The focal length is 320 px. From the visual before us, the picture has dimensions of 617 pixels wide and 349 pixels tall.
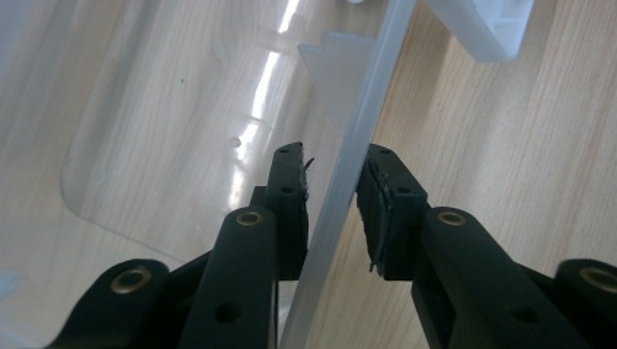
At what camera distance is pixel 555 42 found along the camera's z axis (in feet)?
0.503

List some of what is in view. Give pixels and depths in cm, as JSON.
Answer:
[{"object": "latch", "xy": [496, 29], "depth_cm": 10.4}]

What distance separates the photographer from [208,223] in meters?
0.175

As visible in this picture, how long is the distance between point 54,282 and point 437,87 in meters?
0.246

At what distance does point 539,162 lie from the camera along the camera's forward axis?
0.148 m

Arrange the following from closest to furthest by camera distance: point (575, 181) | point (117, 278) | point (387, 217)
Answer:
point (117, 278) → point (387, 217) → point (575, 181)

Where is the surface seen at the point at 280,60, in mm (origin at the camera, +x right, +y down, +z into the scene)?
(-16, -65, 178)

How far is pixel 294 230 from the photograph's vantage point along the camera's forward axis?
8.3 cm

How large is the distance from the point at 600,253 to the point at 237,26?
0.707ft

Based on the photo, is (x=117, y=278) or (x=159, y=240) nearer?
(x=117, y=278)

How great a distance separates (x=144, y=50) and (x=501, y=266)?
21.5cm

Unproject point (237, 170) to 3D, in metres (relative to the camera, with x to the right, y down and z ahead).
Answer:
(-0.039, -0.002, 0.175)

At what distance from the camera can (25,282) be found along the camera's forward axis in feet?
0.632

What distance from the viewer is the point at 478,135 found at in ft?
0.508

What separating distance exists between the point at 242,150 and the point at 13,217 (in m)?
0.159

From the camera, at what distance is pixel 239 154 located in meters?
0.176

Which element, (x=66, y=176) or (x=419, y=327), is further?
(x=66, y=176)

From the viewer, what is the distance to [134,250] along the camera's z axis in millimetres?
181
